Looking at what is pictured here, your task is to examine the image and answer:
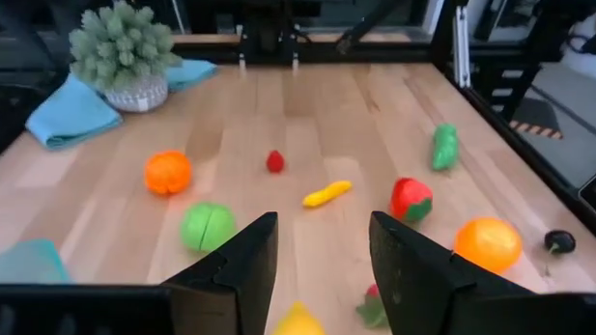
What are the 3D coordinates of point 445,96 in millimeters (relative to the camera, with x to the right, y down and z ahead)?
(267, -129, 564)

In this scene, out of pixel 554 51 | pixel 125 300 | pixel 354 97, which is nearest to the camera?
pixel 125 300

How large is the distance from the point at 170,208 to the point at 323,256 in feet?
0.583

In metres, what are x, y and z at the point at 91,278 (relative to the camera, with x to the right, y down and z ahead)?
(-0.189, 0.102, 0.282)

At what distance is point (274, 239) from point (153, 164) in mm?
305

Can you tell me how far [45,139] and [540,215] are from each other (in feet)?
2.037

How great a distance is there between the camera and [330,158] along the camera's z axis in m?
0.420

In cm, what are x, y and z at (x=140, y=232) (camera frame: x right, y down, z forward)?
(-16.4, 6.8, 32.3)

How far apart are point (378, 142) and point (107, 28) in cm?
40.1

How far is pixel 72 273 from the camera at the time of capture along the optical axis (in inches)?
11.20

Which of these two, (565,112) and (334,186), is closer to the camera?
(334,186)

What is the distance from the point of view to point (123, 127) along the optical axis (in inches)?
18.14

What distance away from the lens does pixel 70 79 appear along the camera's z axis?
0.535 meters

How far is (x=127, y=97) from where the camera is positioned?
1.509 feet

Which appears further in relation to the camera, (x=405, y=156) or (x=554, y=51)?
(x=554, y=51)

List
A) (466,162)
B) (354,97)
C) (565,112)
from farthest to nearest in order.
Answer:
(565,112) > (354,97) > (466,162)

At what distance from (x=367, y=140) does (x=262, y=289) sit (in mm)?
398

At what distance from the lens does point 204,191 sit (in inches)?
14.52

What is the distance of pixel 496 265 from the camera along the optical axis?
279mm

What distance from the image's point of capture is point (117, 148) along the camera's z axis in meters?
0.425

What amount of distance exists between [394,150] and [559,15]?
533mm

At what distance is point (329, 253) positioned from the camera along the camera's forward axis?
1.008 feet

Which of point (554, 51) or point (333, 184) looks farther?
point (554, 51)
